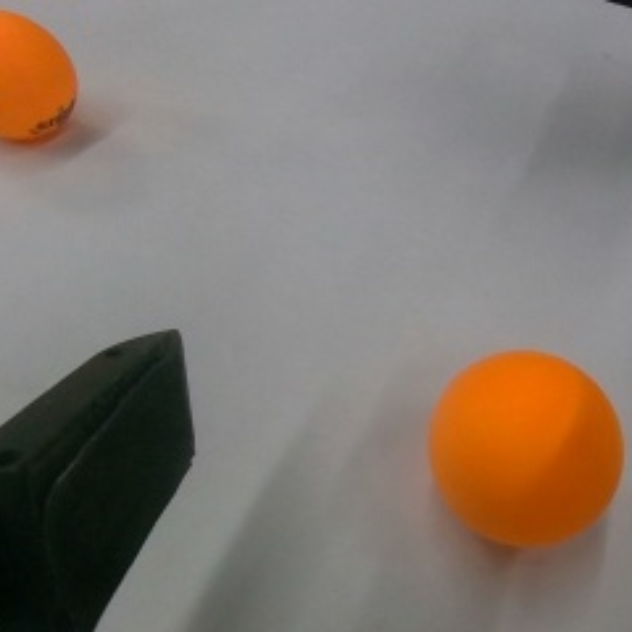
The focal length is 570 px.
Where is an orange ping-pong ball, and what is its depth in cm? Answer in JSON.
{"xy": [525, 430], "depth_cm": 10.8}
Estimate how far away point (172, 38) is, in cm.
26.8
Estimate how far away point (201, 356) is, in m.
0.153
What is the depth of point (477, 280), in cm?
18.6
